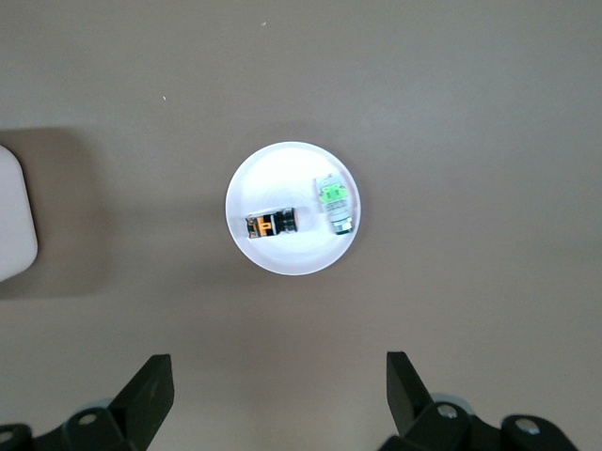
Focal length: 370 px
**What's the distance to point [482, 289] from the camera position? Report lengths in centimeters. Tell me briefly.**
About 51.5 centimeters.

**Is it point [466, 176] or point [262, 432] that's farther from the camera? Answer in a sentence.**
Point [262, 432] is further away.

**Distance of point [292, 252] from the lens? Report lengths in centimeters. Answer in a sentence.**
It's roughly 52.4 centimeters from the lens.

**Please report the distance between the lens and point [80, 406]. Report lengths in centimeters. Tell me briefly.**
60.3 centimeters from the camera.

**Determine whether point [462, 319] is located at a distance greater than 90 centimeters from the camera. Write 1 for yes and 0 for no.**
0

